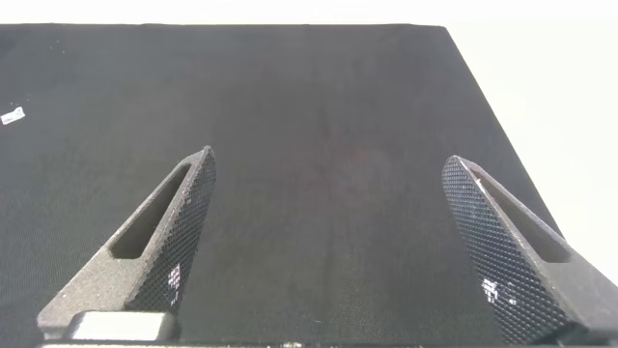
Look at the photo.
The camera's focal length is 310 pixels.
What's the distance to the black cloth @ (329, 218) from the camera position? Approx. 33 cm.
